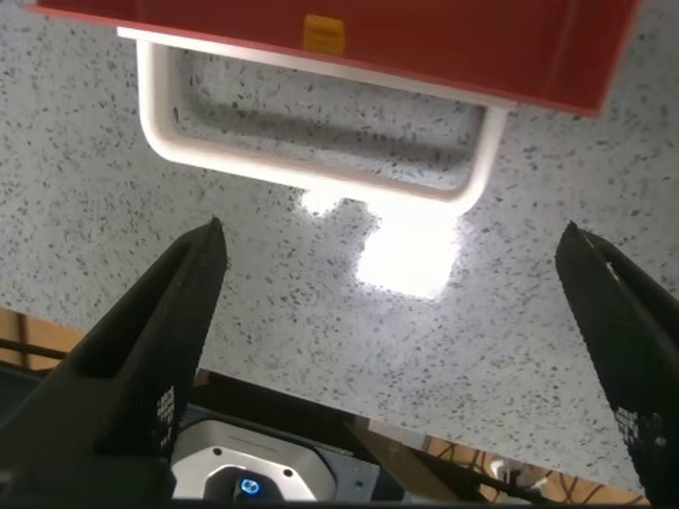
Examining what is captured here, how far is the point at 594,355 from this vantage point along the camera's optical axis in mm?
103

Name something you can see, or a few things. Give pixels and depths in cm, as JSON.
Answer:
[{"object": "handle", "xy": [311, 178], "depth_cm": 19.5}]

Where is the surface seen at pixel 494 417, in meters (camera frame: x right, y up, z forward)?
(0.095, -0.100, 0.276)

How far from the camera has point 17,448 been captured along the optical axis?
0.07 m

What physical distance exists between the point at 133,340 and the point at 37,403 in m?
0.02

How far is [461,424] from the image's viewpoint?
0.926 ft

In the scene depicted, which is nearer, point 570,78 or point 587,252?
point 587,252

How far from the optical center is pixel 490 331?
0.25 m

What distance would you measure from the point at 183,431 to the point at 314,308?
0.676ft

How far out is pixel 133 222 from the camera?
26.7 centimetres

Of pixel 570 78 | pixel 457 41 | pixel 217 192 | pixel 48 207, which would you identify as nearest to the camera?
pixel 570 78

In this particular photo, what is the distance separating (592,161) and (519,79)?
53 mm

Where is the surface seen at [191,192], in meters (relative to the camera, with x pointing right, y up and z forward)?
(-0.080, 0.033, 0.253)

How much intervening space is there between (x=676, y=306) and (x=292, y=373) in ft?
0.77

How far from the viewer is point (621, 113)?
0.20 metres

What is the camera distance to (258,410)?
38.9cm

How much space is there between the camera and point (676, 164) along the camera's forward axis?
203mm

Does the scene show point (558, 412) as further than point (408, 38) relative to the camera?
Yes
